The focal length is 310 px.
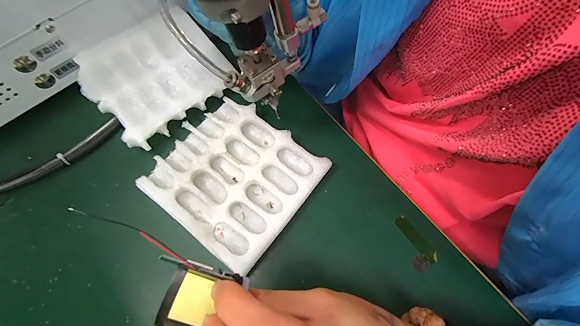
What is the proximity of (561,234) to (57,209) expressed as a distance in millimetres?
398

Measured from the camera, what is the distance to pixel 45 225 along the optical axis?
0.930 ft

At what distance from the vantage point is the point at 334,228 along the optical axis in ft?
0.933

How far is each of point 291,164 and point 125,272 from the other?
173 mm

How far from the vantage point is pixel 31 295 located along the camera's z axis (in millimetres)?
261

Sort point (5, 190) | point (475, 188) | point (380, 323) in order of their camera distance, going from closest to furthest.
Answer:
point (380, 323)
point (475, 188)
point (5, 190)

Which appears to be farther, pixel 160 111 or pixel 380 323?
pixel 160 111

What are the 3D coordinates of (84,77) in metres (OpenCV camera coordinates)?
(-0.201, -0.084, 0.305)

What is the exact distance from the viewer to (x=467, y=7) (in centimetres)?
19.9

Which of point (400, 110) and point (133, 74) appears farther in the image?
point (133, 74)

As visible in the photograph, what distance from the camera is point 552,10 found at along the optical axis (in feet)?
0.533

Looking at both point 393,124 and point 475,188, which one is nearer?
point 475,188

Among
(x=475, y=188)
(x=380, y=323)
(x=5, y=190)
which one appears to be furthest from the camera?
(x=5, y=190)

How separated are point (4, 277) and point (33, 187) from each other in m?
0.081

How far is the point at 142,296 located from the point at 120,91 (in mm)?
193

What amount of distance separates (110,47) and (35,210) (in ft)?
0.573

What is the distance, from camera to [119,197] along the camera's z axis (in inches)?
11.67

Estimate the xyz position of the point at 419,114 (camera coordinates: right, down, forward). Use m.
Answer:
(0.109, -0.041, 0.261)

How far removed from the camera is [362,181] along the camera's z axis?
312 millimetres

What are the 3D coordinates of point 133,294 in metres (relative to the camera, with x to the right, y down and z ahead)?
(-0.130, 0.110, 0.259)

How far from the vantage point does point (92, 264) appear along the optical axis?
0.269 m

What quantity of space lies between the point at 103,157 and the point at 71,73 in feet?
0.313

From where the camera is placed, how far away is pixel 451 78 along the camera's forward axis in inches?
9.53
